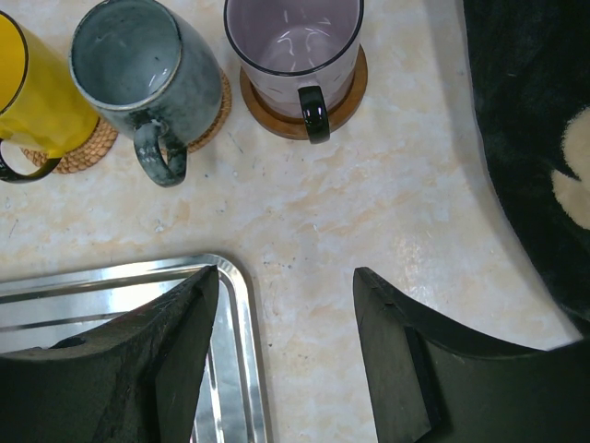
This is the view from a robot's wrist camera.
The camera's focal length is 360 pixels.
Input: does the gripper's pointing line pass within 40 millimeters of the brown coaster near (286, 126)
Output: no
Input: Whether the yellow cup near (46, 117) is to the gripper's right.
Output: no
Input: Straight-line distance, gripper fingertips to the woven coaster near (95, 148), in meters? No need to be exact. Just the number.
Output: 0.27
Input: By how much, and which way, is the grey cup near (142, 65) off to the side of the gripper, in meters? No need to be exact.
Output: left 0.12
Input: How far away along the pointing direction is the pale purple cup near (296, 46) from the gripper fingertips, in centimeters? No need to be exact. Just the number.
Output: 23
